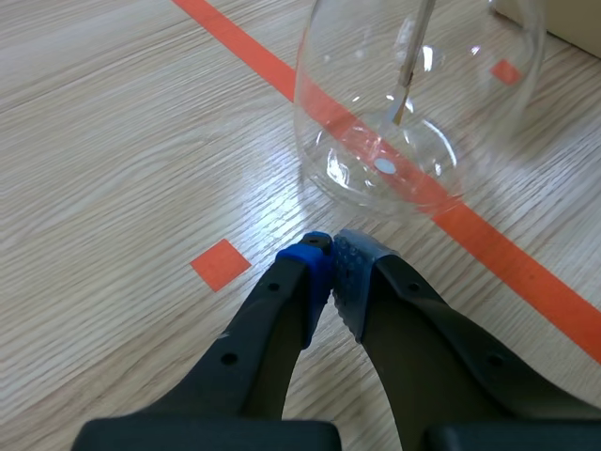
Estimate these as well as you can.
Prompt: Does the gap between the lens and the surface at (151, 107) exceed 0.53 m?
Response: no

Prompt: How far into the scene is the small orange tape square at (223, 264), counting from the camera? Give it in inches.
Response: I'd estimate 6.5 in.

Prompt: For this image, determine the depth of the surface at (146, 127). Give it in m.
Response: Around 0.211 m.

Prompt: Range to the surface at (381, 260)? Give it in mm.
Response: It's 100 mm away.

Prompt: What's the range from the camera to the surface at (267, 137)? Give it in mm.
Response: Looks like 206 mm.

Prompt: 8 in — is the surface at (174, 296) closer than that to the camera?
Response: yes

